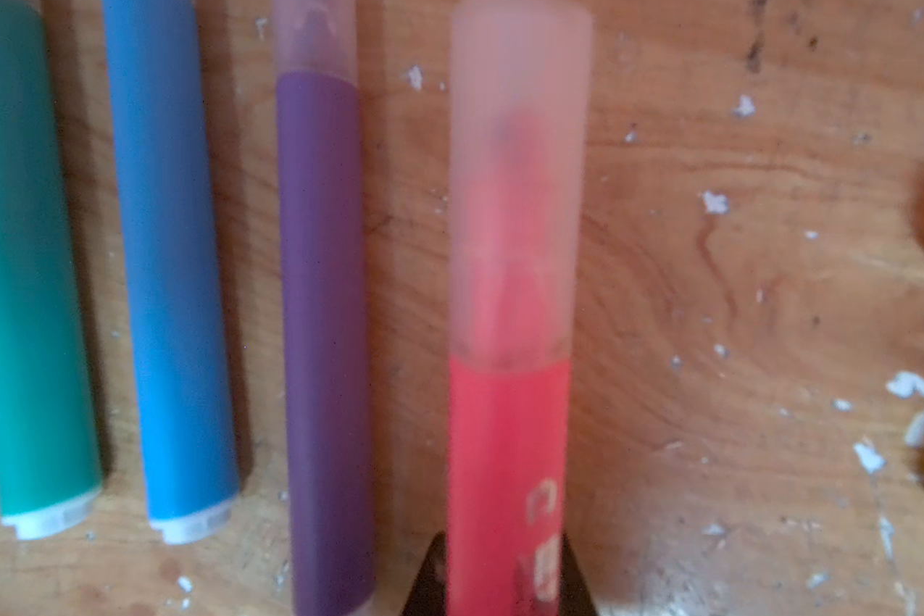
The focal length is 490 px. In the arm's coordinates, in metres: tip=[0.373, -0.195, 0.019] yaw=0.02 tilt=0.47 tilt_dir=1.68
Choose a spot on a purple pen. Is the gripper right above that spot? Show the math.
Purple pen: at (325, 351)
Where the gripper would land: (483, 562)
Offset right in the image ≈ -0.030 m
Offset up in the image ≈ 0.039 m
Image right, in the arm's axes = (cos(yaw), sin(yaw)) = (cos(0.02), sin(0.02)) = (1.000, 0.020)
Image up, in the arm's axes = (-sin(yaw), cos(yaw)) = (-0.020, 1.000)
Move = offset right × image right + offset up × image up = -0.030 × (1.000, 0.020) + 0.039 × (-0.020, 1.000) = (-0.031, 0.038) m
New position = tip + move = (0.373, -0.195) + (-0.031, 0.038) = (0.342, -0.157) m
Distance to move = √((-0.031)² + 0.038²) = 0.049 m
Lined up (within 0.02 m)? 0.049 ≥ 0.02, so no
